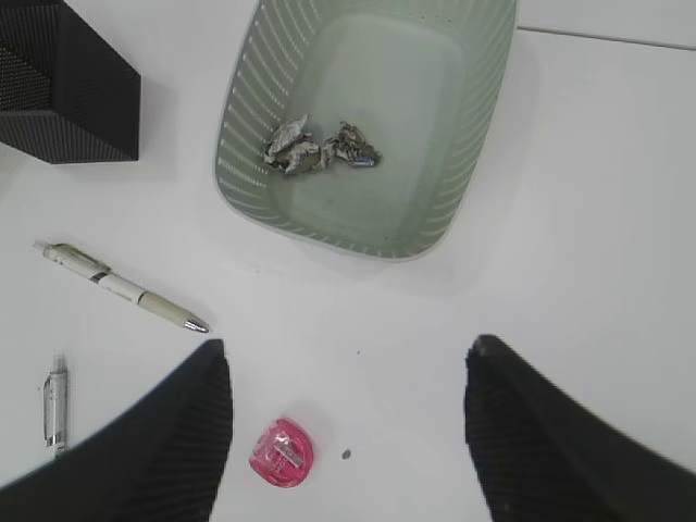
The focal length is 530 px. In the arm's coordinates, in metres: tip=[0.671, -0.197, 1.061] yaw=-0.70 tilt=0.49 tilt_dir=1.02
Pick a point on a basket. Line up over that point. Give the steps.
Basket: pixel (245, 141)
Spot straight below the gripper: (366, 297)
Offset right in the picture ≈ -0.080 m
Offset up in the picture ≈ 0.106 m
Picture right, in the arm's axes = (cos(yaw), sin(yaw)) = (cos(-0.70), sin(-0.70)) = (0.765, -0.644)
Picture up, in the arm's axes = (-sin(yaw), cos(yaw)) = (0.644, 0.765)
Move = offset right · picture right + offset up · picture up = -0.080 · (0.765, -0.644) + 0.106 · (0.644, 0.765) = (0.007, 0.133) m
Target = tip + move = (0.671, -0.197) + (0.007, 0.133) = (0.678, -0.064) m
Distance to move = √(0.007² + 0.133²) = 0.133 m
Lined up to begin with (within 0.02 m)? 0.133 ≥ 0.02, so no
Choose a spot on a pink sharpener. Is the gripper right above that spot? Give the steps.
Pink sharpener: pixel (283, 456)
Spot straight below the gripper: (366, 297)
Offset right in the picture ≈ -0.057 m
Offset up in the picture ≈ -0.107 m
Picture right, in the arm's axes = (cos(yaw), sin(yaw)) = (cos(-0.70), sin(-0.70)) = (0.765, -0.644)
Picture up, in the arm's axes = (-sin(yaw), cos(yaw)) = (0.644, 0.765)
Move = offset right · picture right + offset up · picture up = -0.057 · (0.765, -0.644) + (-0.107) · (0.644, 0.765) = (-0.113, -0.045) m
Target = tip + move = (0.671, -0.197) + (-0.113, -0.045) = (0.558, -0.242) m
Distance to move = √((-0.113)² + (-0.045)²) = 0.122 m
Lined up (within 0.02 m)? 0.122 ≥ 0.02, so no
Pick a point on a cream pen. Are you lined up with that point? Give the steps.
Cream pen: pixel (121, 288)
Spot straight below the gripper: (366, 297)
Offset right in the picture ≈ -0.180 m
Offset up in the picture ≈ 0.008 m
Picture right, in the arm's axes = (cos(yaw), sin(yaw)) = (cos(-0.70), sin(-0.70)) = (0.765, -0.644)
Picture up, in the arm's axes = (-sin(yaw), cos(yaw)) = (0.644, 0.765)
Move = offset right · picture right + offset up · picture up = -0.180 · (0.765, -0.644) + 0.008 · (0.644, 0.765) = (-0.133, 0.122) m
Target = tip + move = (0.671, -0.197) + (-0.133, 0.122) = (0.538, -0.075) m
Distance to move = √((-0.133)² + 0.122²) = 0.180 m
Lined up (within 0.02 m)? 0.180 ≥ 0.02, so no
